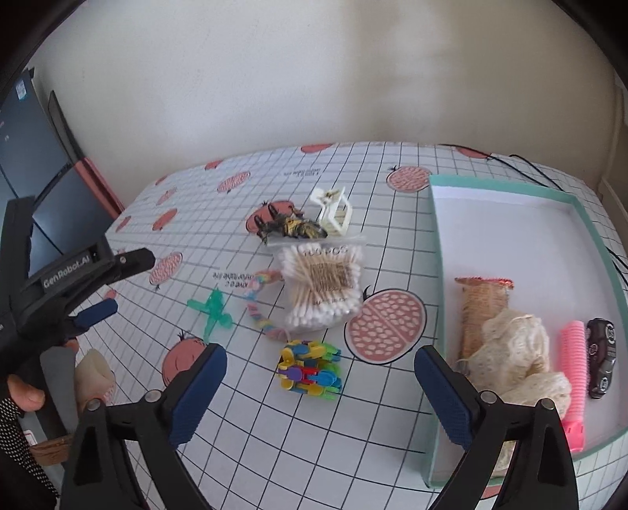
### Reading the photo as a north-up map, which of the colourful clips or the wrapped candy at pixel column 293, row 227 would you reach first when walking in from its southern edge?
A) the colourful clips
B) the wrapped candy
A

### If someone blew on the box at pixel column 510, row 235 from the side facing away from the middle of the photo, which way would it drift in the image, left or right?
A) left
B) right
A

